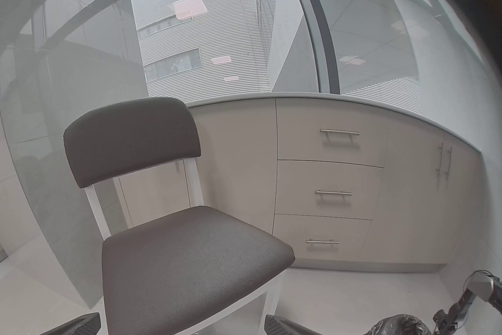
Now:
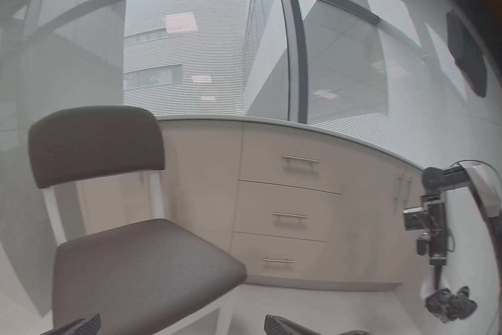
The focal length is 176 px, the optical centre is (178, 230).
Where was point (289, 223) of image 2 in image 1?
[332, 202]
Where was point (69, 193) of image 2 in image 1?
[108, 189]
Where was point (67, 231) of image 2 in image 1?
[111, 225]
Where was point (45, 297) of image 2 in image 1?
[93, 289]
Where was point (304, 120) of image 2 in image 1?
[337, 90]
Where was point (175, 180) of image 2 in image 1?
[212, 165]
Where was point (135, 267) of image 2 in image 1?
[181, 255]
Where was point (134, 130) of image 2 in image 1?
[165, 121]
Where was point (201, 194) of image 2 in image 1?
[239, 177]
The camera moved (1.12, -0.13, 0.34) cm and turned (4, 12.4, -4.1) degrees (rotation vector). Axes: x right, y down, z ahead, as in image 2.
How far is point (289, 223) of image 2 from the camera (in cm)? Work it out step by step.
Match in image 1: (332, 202)
Lens distortion: too large to triangulate
Depth by eye ≈ 67.2 cm
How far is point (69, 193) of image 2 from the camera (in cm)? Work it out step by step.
Match in image 1: (108, 189)
Lens distortion: too large to triangulate
Depth by eye ≈ 80.0 cm
